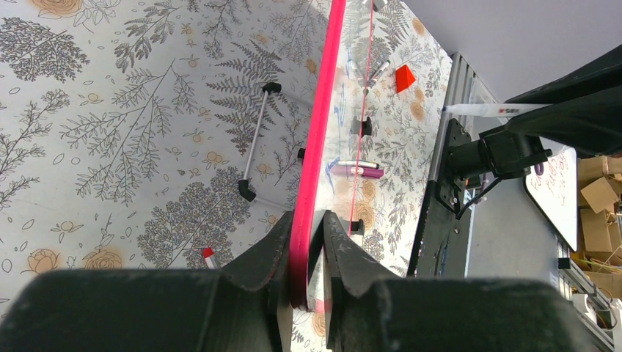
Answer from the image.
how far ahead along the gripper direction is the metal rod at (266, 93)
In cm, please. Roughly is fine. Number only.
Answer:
26
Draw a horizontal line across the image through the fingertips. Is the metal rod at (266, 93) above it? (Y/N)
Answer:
Y
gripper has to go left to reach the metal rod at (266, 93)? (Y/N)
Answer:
Y
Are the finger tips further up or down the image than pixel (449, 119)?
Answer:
down
